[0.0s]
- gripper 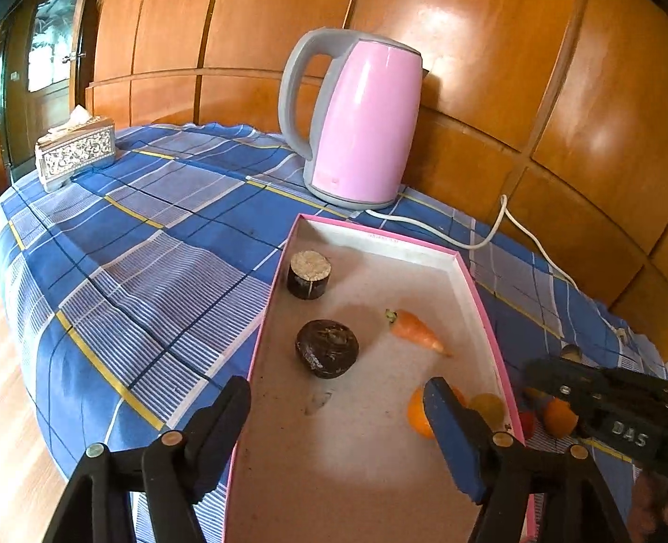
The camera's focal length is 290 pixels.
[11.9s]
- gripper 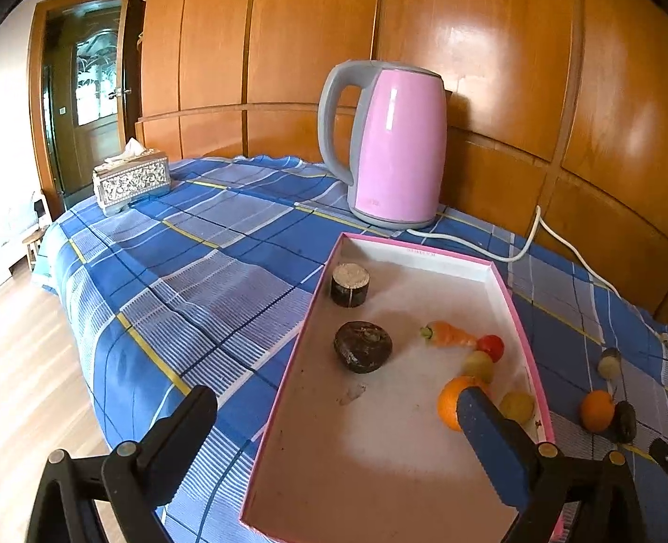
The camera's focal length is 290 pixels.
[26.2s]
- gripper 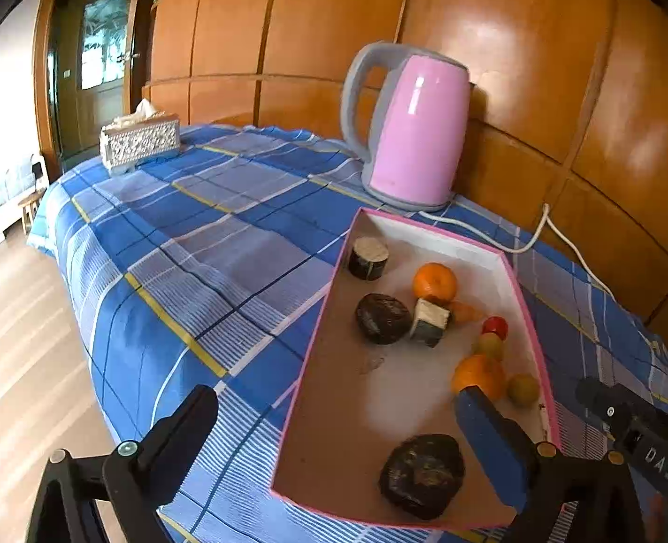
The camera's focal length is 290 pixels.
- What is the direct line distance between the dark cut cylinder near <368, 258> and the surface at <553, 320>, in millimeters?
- The Euclidean distance from the dark cut cylinder near <368, 258> to the surface at <553, 320> measures 258 millimetres.
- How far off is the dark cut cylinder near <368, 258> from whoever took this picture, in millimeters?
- From the lens, the dark cut cylinder near <368, 258> is about 258 millimetres away.
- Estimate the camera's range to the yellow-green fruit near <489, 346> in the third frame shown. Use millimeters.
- The camera's distance to the yellow-green fruit near <489, 346> in the third frame shown comes out to 205 millimetres.
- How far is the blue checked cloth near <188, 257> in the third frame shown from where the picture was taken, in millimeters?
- The blue checked cloth near <188, 257> in the third frame shown lies at roughly 265 millimetres from the camera.
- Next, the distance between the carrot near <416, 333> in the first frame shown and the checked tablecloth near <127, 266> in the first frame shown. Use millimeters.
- A string stretched from the carrot near <416, 333> in the first frame shown to the checked tablecloth near <127, 266> in the first frame shown would measure 276 millimetres.
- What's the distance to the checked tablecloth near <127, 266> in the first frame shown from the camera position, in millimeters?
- The distance from the camera to the checked tablecloth near <127, 266> in the first frame shown is 232 millimetres.
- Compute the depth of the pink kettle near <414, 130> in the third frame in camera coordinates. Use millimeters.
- Seen from the camera, the pink kettle near <414, 130> in the third frame lies at a depth of 349 millimetres.
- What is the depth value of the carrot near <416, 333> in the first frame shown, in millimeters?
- The range from the camera to the carrot near <416, 333> in the first frame shown is 224 millimetres.
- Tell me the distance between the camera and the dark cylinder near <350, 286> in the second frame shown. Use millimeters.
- Along the camera's viewing axis, the dark cylinder near <350, 286> in the second frame shown is 254 millimetres out.
